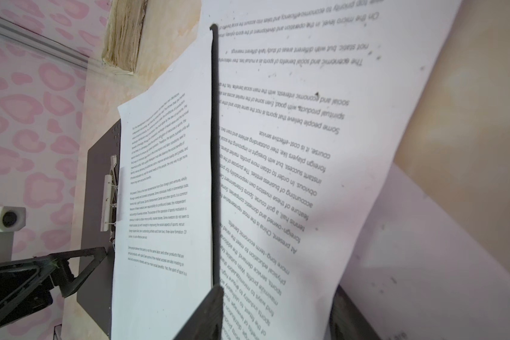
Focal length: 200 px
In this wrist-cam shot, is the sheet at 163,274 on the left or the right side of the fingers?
left
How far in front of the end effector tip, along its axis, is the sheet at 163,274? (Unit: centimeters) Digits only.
7.6
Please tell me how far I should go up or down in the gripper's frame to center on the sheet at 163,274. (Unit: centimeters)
down by 7.6
